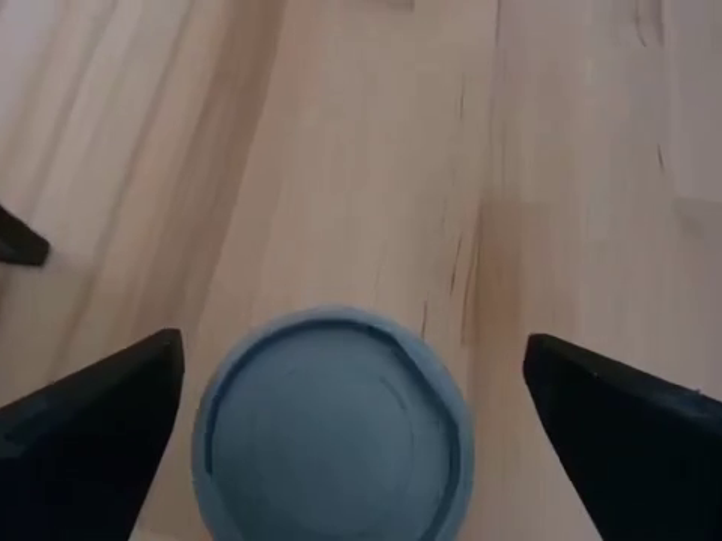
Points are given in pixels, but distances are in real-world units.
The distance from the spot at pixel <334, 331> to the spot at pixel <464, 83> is 0.184 meters.
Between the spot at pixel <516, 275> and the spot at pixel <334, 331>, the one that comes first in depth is the spot at pixel <334, 331>.
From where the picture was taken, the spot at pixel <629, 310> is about 0.225 meters away.
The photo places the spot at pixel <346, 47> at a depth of 0.252 meters.
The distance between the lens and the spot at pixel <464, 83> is 0.254 meters.
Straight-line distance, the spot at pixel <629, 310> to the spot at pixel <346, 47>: 0.186 meters.
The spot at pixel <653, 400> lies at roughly 0.077 meters from the camera.
